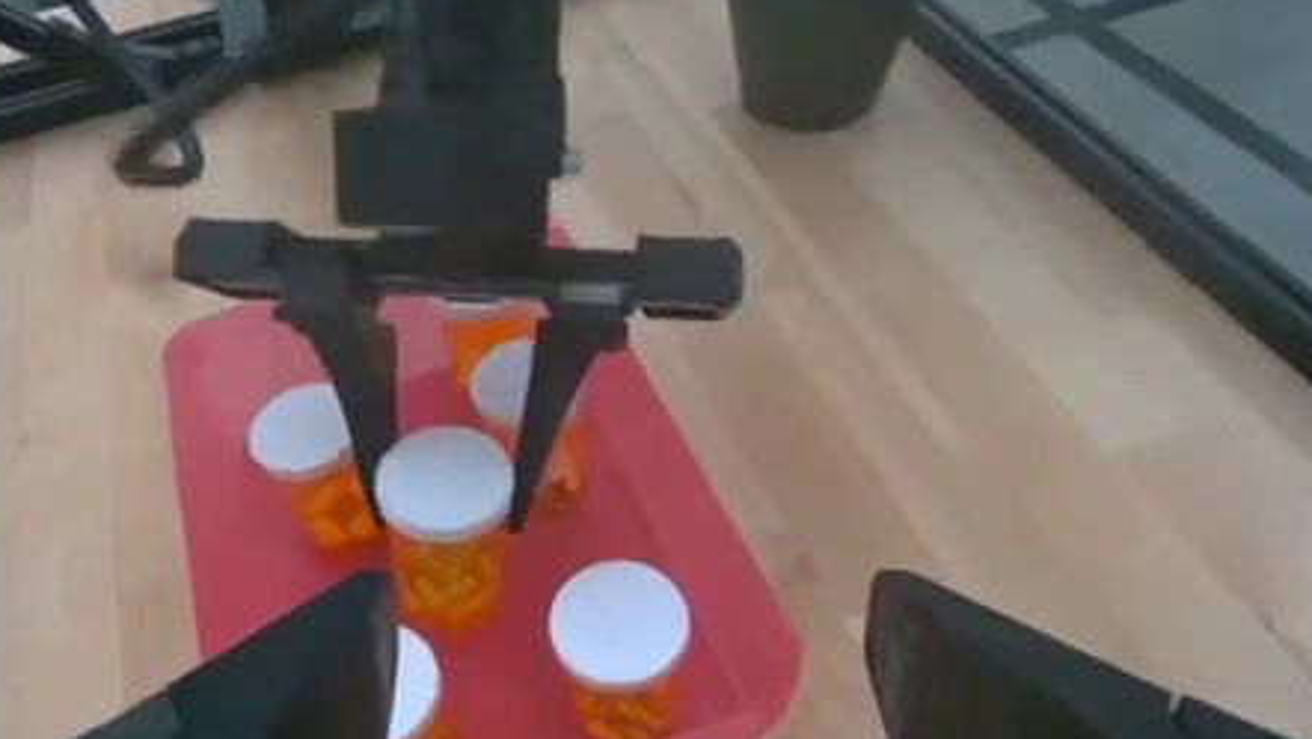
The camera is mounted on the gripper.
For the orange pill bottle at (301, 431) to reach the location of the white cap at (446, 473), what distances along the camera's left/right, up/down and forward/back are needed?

6.3 centimetres to the right; 1.6 centimetres down; 6.4 centimetres back.

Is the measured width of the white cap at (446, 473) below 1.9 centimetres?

Nope.

